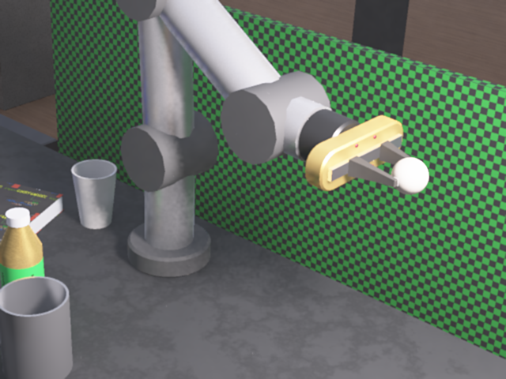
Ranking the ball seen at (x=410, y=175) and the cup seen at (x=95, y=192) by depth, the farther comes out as the cup.
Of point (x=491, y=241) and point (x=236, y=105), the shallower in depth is point (x=236, y=105).
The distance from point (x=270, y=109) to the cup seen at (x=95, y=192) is 0.45 m.
